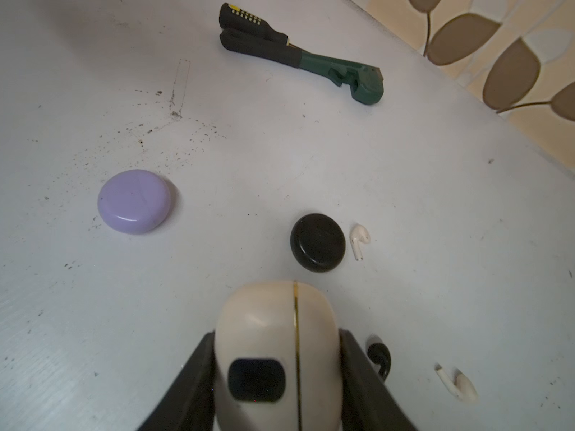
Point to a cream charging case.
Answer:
(273, 336)

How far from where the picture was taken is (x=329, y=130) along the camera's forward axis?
29.4 centimetres

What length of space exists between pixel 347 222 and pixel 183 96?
21.4cm

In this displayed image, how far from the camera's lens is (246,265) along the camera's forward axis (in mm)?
199

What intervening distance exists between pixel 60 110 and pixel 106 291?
16.3 centimetres

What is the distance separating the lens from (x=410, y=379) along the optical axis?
0.662ft

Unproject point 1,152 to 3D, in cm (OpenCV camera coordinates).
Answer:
(-22.4, -4.6, 17.7)

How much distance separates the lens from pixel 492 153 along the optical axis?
0.379m

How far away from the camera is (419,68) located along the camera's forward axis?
428mm

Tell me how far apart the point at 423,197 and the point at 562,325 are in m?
0.186

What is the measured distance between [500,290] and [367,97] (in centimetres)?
25.7

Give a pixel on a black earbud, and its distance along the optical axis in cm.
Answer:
(380, 356), 19.3 cm

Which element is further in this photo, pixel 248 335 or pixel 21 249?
pixel 21 249

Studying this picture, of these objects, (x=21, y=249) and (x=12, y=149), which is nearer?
(x=21, y=249)

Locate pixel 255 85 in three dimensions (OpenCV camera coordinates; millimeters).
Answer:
(-40, -150, 290)

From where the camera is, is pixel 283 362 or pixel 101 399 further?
pixel 101 399

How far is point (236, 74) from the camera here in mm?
288

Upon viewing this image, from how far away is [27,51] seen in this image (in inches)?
8.61

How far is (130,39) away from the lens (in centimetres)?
26.3
